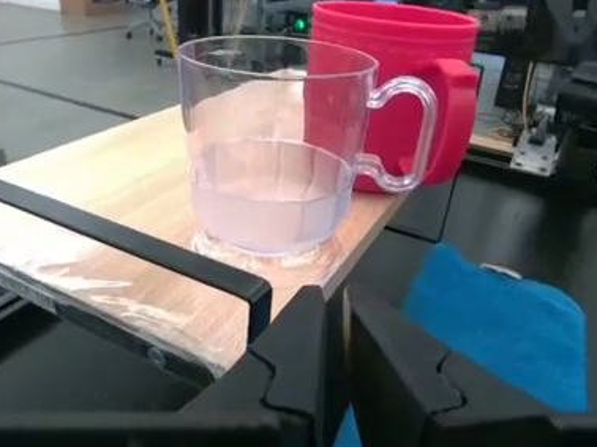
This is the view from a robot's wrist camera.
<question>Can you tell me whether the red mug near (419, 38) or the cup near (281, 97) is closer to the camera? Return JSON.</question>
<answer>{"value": "cup"}</answer>
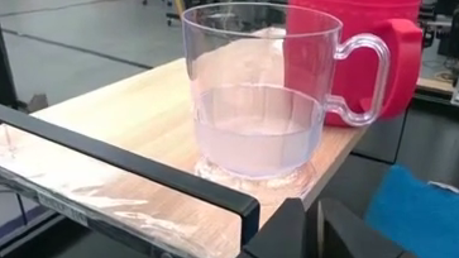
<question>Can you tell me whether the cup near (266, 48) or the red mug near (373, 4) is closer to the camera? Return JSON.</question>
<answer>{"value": "cup"}</answer>
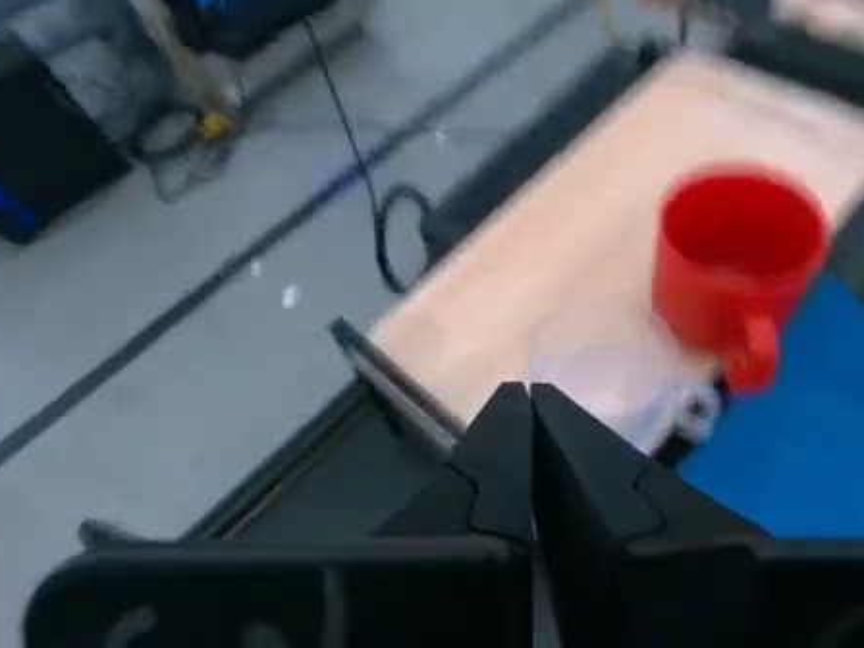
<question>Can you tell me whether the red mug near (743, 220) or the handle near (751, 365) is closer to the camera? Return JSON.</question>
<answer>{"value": "handle"}</answer>
